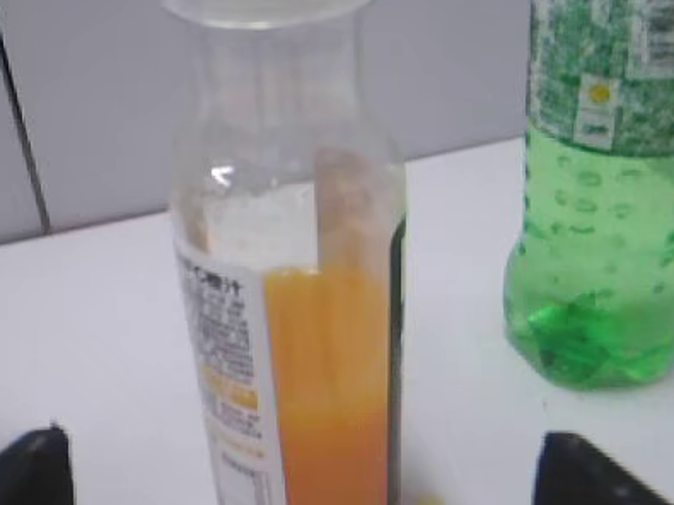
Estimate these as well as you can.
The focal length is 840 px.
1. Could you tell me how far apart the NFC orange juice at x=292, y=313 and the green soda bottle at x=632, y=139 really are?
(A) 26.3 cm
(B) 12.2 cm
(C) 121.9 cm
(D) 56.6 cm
B
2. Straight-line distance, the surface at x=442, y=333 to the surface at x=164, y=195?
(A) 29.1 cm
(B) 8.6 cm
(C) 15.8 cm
C
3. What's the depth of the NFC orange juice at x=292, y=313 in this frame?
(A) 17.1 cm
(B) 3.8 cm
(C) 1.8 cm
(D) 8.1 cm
A
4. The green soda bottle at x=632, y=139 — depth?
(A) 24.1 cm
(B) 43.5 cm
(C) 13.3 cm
A
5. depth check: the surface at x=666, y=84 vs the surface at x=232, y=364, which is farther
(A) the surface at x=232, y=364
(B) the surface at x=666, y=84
B
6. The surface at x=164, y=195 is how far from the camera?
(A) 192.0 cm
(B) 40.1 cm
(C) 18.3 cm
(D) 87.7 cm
B
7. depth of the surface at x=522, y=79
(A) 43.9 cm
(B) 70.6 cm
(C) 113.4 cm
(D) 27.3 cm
A
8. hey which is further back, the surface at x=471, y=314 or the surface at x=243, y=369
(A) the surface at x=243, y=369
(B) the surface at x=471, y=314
B
